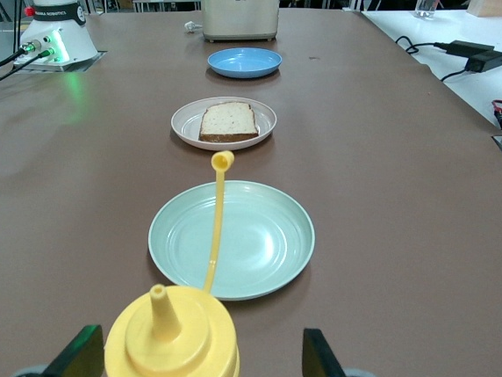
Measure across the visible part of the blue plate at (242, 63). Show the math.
Real size ≈ 19.4 cm
Edges: (208, 62), (281, 62)
Size in the image = 281 - 208 = 73 px
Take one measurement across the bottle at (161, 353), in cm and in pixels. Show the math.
Real size ≈ 6.0 cm
Edges: (104, 353), (238, 353)
Size in the image = 238 - 104 = 134 px
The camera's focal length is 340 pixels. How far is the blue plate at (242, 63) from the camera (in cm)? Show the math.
Distance from the camera = focal length × real size / size in the image = 340 × 19.4 / 73 = 90.4 cm
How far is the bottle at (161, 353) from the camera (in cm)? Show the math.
Distance from the camera = focal length × real size / size in the image = 340 × 6.0 / 134 = 15.2 cm
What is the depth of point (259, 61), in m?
0.931
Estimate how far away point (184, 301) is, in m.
0.163
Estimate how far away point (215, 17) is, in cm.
107.5
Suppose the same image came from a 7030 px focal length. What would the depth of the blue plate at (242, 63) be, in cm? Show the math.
Distance from the camera = focal length × real size / size in the image = 7030 × 19.4 / 73 = 1868.2 cm
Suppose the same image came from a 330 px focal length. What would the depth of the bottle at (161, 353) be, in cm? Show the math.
Distance from the camera = focal length × real size / size in the image = 330 × 6.0 / 134 = 14.8 cm
